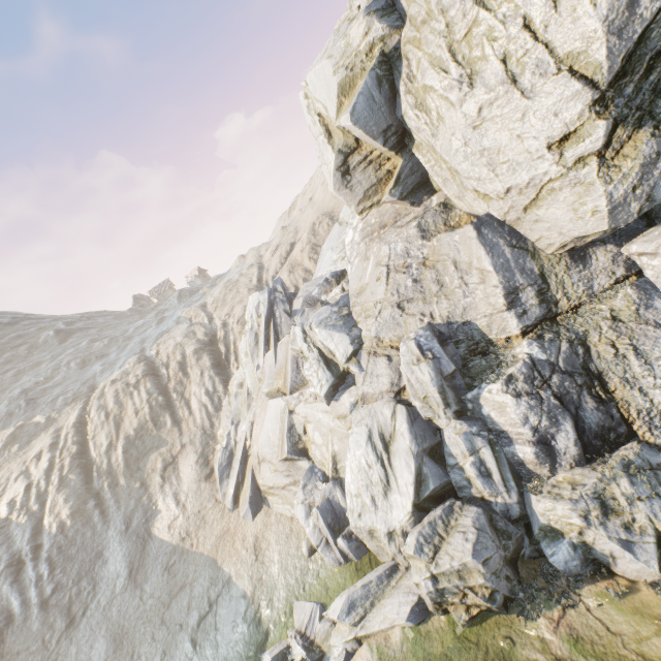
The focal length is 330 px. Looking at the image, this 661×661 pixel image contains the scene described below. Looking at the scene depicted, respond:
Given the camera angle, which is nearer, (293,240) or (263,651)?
(263,651)

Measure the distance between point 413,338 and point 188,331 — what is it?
37858mm

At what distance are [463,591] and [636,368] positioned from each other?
9.63 meters

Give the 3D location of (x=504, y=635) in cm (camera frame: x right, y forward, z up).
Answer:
(543, 1032, -953)

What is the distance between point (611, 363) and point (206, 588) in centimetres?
2413

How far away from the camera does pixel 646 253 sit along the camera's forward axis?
36.5 ft

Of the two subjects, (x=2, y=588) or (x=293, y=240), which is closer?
(x=2, y=588)

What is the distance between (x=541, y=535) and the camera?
11.2m

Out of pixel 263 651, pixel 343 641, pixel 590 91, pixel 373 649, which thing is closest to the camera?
pixel 590 91

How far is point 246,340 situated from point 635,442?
25.2 meters

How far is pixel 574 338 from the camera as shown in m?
12.4

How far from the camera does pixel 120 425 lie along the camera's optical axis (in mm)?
34781

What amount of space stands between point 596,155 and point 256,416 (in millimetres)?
23395

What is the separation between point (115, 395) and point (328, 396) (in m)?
31.9

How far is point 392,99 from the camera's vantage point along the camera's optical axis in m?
15.4

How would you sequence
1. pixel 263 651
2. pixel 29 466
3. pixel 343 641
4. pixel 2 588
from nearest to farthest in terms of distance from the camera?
pixel 343 641, pixel 263 651, pixel 2 588, pixel 29 466

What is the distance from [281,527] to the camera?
20.3 m

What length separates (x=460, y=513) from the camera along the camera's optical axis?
40.6 feet

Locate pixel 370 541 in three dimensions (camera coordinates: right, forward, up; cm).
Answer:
(183, 1517, -970)

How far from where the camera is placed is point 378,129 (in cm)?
1584

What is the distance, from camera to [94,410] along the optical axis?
3797 cm

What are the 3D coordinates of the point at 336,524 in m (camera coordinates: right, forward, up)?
(0.30, 17.25, -10.11)
